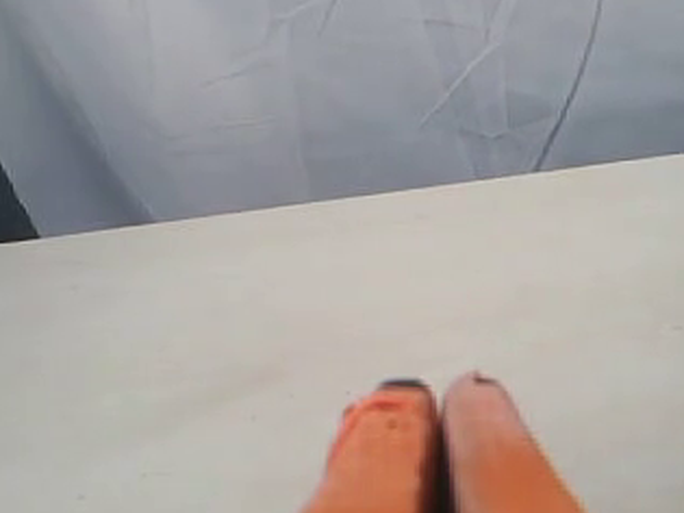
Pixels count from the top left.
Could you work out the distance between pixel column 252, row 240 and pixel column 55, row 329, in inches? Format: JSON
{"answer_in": 5.3}
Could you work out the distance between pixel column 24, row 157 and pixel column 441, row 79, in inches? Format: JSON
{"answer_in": 12.8}
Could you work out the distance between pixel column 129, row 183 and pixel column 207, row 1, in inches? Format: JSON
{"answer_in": 6.4}
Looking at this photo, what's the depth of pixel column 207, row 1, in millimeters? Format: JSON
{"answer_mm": 765}
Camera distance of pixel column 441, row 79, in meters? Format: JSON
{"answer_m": 0.792}
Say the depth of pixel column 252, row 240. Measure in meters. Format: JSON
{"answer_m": 0.696}
